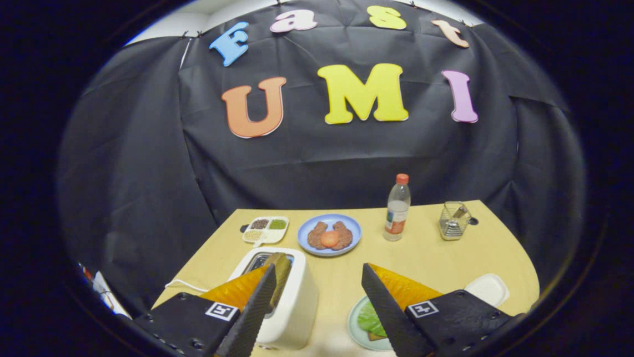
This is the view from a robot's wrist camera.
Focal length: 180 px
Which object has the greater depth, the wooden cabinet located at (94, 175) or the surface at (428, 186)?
No wooden cabinet in view, so I can't say.
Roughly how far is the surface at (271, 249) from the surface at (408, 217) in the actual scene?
~532 millimetres
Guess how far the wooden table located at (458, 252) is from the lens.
~359 millimetres
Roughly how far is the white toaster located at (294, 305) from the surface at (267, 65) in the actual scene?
~946 millimetres
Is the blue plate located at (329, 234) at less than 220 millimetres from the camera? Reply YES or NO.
NO
